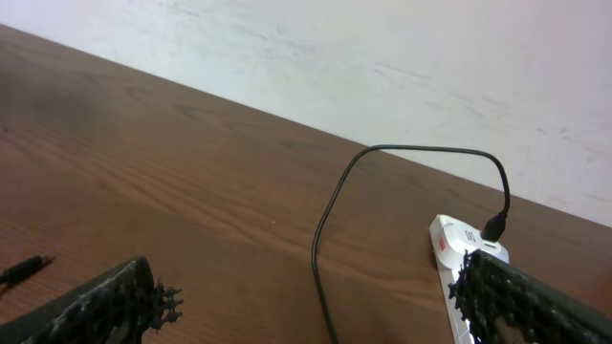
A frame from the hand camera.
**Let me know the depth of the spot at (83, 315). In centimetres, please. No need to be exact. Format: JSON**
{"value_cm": 7}

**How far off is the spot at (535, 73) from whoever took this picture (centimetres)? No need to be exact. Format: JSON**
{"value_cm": 50}

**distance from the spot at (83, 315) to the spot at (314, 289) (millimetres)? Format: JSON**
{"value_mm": 245}

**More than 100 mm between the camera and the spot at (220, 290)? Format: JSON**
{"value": true}

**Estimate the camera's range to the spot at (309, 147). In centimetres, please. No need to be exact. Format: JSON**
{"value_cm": 54}

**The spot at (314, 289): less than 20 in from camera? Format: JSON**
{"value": true}

